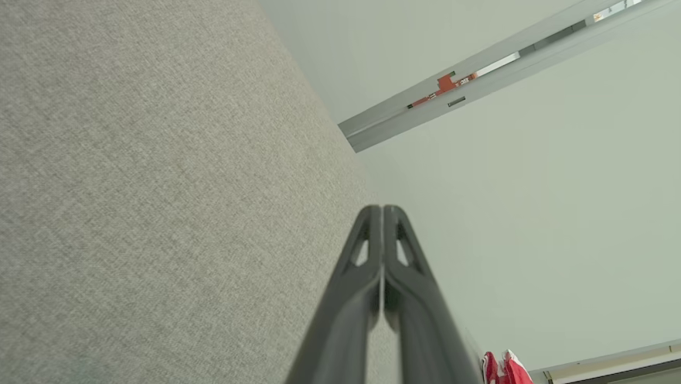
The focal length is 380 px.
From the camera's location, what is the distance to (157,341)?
17.9cm

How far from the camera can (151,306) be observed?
0.598ft

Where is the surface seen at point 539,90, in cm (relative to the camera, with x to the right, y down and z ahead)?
(38.0, -19.5, 69.2)

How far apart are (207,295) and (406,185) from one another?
69.2 centimetres

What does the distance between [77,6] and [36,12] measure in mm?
25

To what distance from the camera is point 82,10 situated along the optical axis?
0.209 meters

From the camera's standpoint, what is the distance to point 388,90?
0.749m

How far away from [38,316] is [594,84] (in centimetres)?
82.5

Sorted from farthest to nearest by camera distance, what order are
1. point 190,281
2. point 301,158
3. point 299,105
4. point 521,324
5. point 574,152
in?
point 521,324 > point 574,152 > point 299,105 > point 301,158 > point 190,281

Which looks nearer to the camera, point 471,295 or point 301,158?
point 301,158

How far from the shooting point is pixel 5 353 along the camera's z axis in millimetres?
135

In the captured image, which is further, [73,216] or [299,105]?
[299,105]

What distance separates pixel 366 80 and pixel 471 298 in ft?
2.171

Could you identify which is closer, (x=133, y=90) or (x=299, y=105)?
(x=133, y=90)

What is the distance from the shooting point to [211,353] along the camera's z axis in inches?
7.82

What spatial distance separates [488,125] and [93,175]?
2.344 feet

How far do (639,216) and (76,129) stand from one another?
100.9 cm

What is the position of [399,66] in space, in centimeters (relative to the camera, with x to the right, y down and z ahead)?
(11.4, -24.3, 71.9)

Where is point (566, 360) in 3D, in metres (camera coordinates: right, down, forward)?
(0.693, 0.517, 1.089)

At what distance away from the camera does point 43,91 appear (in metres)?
0.176

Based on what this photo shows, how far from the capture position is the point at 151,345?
0.577ft

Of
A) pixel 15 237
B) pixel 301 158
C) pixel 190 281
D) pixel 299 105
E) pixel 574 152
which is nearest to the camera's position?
pixel 15 237

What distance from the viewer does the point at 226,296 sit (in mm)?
218
